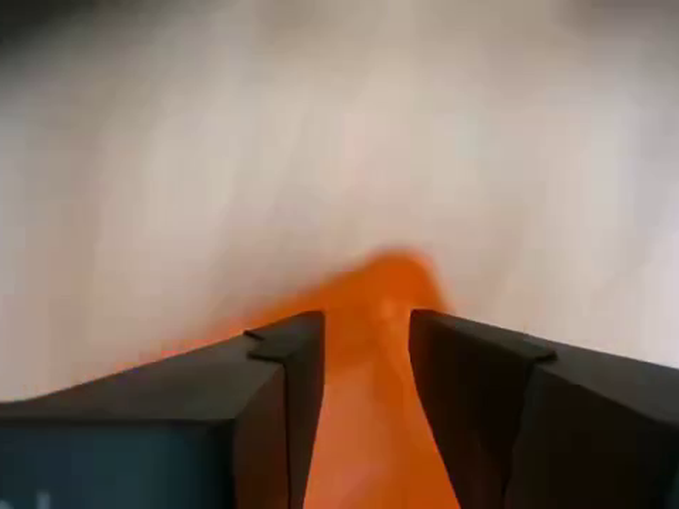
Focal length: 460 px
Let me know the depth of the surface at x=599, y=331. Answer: I'd estimate 14.8 cm.
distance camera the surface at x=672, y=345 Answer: About 14.8 cm.
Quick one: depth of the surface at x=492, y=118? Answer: It's roughly 14.2 cm from the lens.
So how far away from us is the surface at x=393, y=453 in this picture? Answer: 15.5 cm from the camera.
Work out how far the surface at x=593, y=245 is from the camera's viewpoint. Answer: Maybe 14.5 cm.
